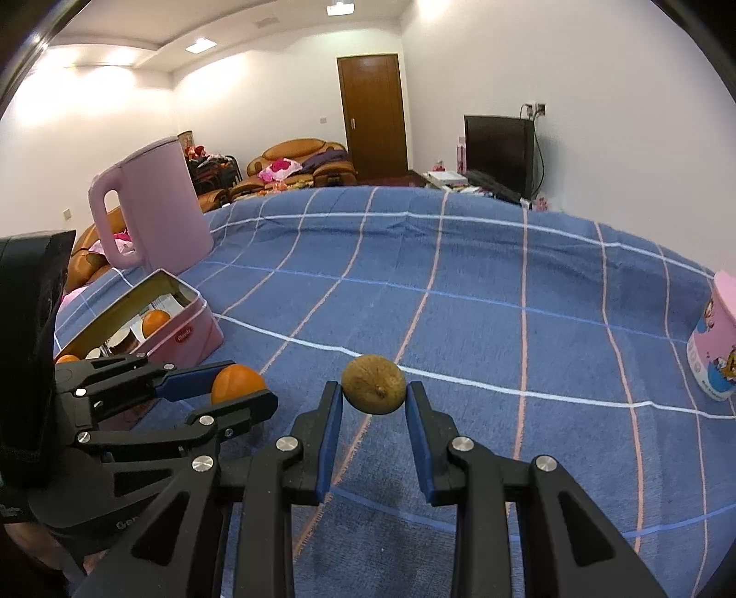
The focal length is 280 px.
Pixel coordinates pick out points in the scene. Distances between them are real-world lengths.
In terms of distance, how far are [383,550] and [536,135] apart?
174.2cm

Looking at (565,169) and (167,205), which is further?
(565,169)

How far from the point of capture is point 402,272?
0.28 metres

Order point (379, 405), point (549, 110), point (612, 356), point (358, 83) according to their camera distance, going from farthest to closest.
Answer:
point (358, 83), point (549, 110), point (612, 356), point (379, 405)

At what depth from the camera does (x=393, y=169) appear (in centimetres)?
393.1

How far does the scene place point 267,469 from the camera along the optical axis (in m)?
0.06

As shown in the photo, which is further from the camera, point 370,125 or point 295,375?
point 370,125

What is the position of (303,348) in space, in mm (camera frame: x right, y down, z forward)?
(-52, 25, 212)

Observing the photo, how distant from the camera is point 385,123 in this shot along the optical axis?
346.9 centimetres

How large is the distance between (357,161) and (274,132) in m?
1.34

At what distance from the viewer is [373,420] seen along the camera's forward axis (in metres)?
0.16

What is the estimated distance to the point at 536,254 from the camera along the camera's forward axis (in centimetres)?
23.5

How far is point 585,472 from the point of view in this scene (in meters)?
0.10

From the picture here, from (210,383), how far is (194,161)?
4223mm

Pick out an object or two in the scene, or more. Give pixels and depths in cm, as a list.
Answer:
- pink kettle [153, 207]: 30.3 cm
- brown kiwi [373, 384]: 11.3 cm

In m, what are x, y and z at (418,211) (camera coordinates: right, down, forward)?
(0.051, -0.113, 0.289)

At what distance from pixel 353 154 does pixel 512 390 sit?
4329mm

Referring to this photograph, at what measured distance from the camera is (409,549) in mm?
98
